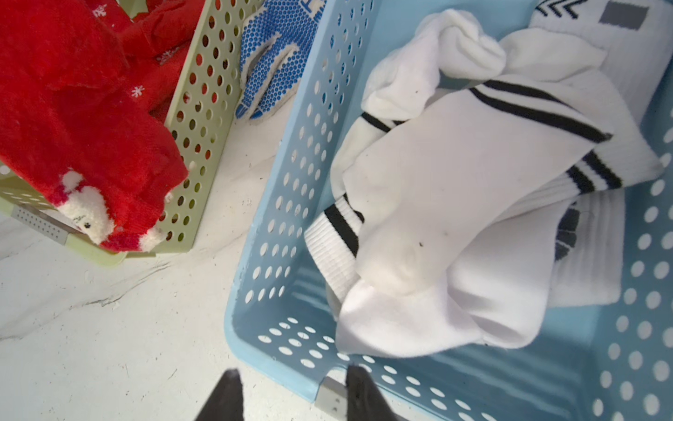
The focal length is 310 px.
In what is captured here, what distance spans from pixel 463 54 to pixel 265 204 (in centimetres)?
16.2

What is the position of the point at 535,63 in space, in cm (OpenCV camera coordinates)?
(13.0, -9.2, 23.0)

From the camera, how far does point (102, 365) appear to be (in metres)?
0.288

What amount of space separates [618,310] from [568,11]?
0.179 metres

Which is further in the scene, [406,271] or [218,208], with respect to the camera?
[218,208]

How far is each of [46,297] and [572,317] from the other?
0.492m

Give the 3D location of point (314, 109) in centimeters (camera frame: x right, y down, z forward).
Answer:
(-1.6, -6.2, 20.8)

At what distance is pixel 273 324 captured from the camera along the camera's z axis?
21.3 centimetres

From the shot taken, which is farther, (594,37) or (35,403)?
(35,403)

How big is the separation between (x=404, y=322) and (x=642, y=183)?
0.165 meters

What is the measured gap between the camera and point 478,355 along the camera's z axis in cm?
22.9

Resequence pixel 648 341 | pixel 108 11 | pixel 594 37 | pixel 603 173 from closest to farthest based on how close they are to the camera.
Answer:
1. pixel 648 341
2. pixel 603 173
3. pixel 594 37
4. pixel 108 11

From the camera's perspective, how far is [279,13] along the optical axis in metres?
0.289

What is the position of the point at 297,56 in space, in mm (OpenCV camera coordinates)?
(-36, -128, 277)

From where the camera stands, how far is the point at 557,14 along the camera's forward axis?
0.770ft

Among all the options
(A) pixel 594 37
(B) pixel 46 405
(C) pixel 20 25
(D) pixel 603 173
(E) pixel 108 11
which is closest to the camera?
(C) pixel 20 25

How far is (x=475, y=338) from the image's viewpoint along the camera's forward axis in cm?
16.7

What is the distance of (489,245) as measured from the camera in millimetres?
184

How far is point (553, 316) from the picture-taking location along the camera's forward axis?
0.224 m

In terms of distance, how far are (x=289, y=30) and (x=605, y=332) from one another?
1.017ft

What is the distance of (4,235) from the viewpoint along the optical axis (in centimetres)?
34.9

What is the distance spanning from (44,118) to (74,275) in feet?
0.836

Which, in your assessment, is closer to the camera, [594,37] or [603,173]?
[603,173]
